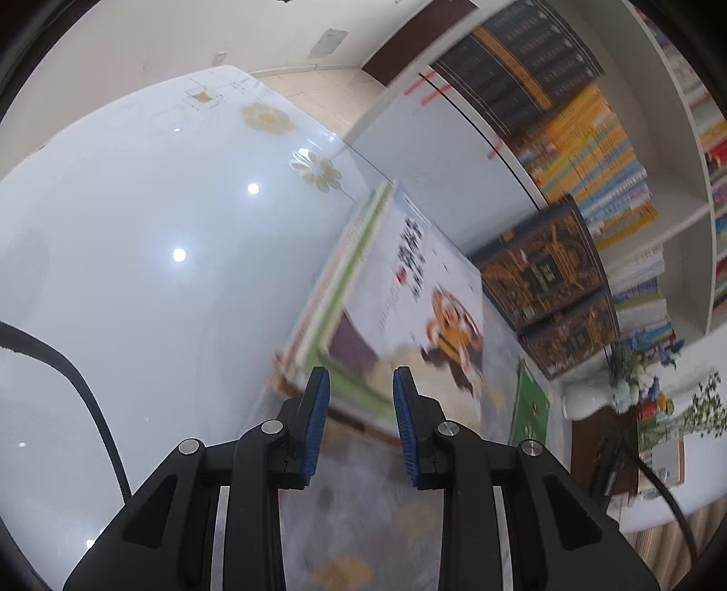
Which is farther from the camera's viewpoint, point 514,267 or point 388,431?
point 514,267

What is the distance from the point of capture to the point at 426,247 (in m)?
0.279

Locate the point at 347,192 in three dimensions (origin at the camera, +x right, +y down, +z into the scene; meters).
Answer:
(-0.017, -0.146, 0.351)

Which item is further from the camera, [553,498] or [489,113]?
[489,113]

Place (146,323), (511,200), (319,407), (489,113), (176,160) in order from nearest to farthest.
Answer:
(319,407) → (146,323) → (176,160) → (489,113) → (511,200)

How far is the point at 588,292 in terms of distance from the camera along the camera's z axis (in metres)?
0.406

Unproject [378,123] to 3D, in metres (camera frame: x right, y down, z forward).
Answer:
(0.029, -0.276, 0.366)

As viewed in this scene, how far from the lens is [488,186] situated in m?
0.384

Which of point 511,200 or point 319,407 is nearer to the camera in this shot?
point 319,407

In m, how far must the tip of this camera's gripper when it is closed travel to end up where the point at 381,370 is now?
0.051

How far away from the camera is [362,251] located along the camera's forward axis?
209mm

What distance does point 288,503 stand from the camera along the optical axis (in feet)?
0.520

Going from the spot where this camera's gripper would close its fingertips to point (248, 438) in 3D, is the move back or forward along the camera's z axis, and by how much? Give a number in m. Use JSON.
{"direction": "back", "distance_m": 0.060}

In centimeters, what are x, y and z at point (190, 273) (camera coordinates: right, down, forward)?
(-13.2, -2.3, 18.8)

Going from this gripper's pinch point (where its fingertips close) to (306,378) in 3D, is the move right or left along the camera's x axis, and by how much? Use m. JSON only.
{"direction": "left", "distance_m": 0.030}

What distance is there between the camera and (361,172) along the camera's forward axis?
1.290 ft

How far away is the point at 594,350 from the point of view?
0.493m

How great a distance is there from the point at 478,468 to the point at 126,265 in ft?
0.789

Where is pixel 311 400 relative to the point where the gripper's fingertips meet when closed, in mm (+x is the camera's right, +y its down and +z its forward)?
(-17, 0, -36)

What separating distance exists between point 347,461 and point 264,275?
171 millimetres

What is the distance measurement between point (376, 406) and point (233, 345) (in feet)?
0.365

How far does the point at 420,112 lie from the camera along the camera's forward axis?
0.332 meters

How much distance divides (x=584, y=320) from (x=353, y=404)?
0.561 m

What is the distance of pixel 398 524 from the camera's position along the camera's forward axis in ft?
0.648

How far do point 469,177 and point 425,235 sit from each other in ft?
0.623

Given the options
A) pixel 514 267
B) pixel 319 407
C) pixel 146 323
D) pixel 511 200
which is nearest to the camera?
pixel 319 407

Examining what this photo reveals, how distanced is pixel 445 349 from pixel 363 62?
4.444 m
